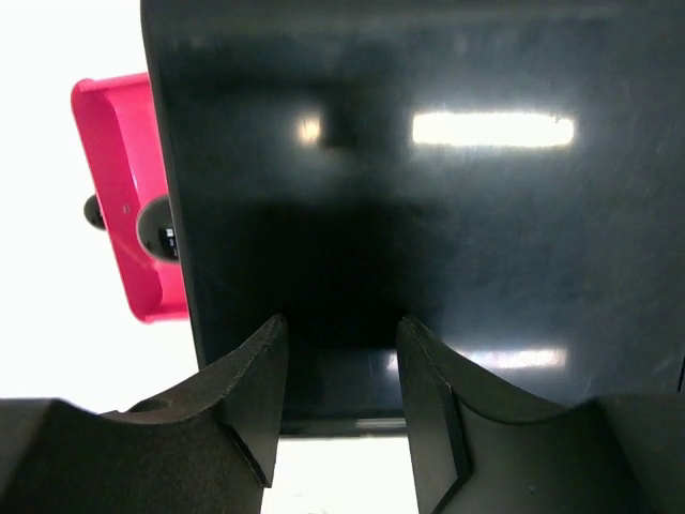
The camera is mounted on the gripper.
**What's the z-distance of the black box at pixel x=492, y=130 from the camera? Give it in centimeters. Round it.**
Around 13 centimeters.

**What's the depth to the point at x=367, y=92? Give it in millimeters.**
It's about 127 millimeters away.

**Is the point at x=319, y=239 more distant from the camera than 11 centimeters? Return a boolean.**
True

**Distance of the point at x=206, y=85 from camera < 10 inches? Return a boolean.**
True

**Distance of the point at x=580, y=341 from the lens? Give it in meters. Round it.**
Depth: 0.15 meters.

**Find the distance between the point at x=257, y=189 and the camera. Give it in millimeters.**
It's roughly 137 millimeters from the lens.

